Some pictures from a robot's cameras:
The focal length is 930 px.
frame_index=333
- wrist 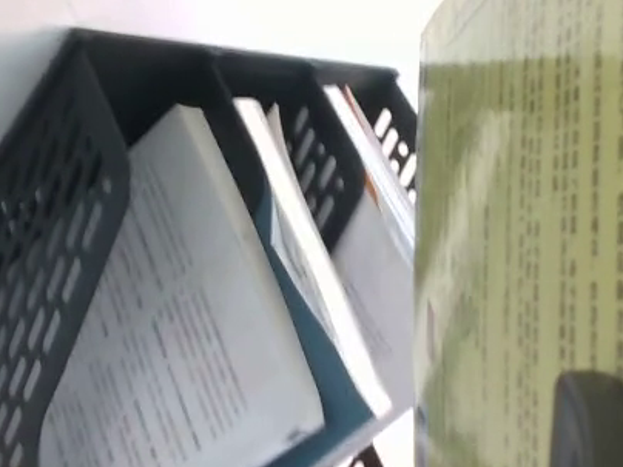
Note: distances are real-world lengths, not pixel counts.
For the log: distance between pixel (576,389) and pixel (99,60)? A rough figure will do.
39 centimeters

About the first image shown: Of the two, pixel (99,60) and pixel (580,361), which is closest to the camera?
pixel (580,361)

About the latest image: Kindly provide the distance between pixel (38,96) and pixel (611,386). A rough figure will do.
41 centimeters

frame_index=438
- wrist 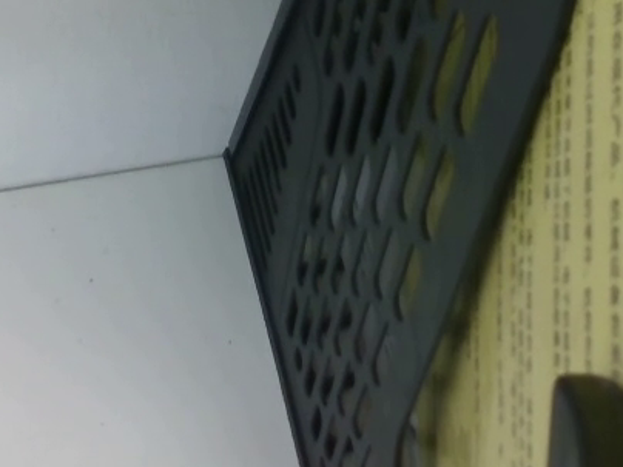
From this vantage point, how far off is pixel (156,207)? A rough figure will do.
39 centimeters

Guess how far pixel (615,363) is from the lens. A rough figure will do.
11 centimeters

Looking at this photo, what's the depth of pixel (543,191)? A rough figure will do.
12 centimeters

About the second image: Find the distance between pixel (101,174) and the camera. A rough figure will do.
39 centimeters

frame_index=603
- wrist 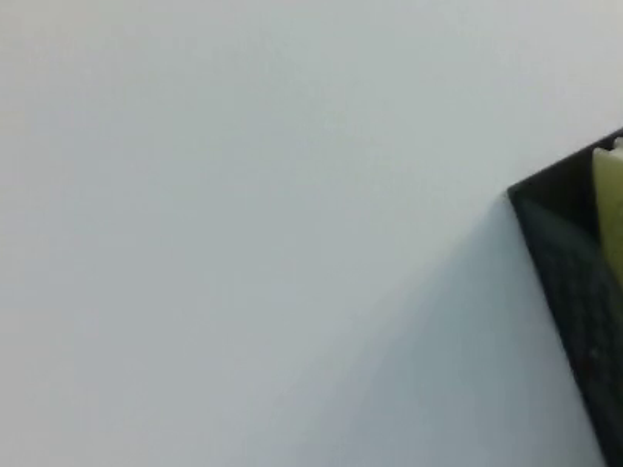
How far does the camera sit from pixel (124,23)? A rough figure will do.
42 centimeters

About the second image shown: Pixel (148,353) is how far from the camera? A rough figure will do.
37 centimeters

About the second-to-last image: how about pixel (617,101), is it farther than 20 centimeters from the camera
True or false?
false

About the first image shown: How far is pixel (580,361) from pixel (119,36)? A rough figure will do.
37 centimeters

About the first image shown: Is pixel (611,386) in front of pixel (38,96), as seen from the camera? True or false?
true

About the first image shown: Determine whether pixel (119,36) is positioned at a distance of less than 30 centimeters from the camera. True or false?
false

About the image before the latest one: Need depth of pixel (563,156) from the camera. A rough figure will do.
12 centimeters

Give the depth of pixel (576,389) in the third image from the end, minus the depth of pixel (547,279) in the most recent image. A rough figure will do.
-45 centimeters

